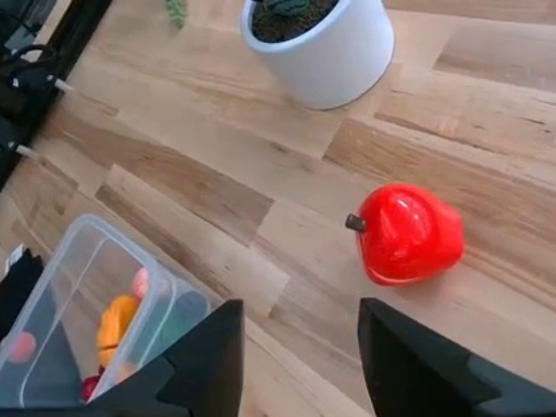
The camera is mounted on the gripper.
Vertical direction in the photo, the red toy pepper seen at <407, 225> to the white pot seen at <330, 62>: up.
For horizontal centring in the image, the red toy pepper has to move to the left.
